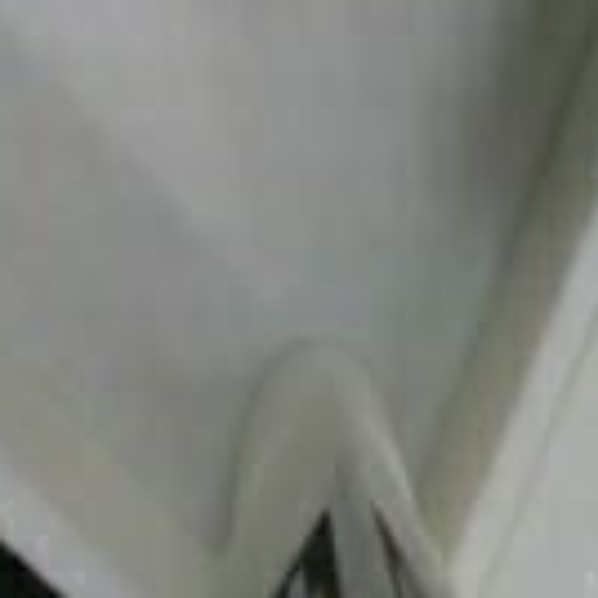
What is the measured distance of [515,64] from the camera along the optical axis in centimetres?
14.2

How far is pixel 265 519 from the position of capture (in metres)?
0.102

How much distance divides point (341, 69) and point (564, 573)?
0.069 m

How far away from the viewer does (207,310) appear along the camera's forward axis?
0.145m

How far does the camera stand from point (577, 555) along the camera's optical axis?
0.415ft

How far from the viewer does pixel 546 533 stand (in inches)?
4.95

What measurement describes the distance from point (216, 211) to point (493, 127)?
0.189ft

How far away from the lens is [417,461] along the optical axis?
151 millimetres

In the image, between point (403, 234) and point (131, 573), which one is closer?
point (131, 573)

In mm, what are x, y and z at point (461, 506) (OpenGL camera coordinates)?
(30, -22, -129)

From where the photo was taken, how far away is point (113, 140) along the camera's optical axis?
14.0 centimetres

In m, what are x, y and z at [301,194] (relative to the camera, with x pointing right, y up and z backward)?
(0.000, 0.012, -0.143)

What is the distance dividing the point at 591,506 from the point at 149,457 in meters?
0.087

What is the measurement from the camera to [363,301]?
0.481ft

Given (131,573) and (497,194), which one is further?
(497,194)

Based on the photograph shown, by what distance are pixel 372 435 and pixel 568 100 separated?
0.201ft

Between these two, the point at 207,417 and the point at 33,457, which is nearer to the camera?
the point at 33,457

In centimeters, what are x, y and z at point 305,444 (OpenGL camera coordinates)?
(0.1, -1.3, -11.3)

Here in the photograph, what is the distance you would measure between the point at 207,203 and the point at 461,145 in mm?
52

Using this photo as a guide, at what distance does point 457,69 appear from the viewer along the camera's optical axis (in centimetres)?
14.2

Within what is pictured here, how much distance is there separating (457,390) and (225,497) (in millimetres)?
51
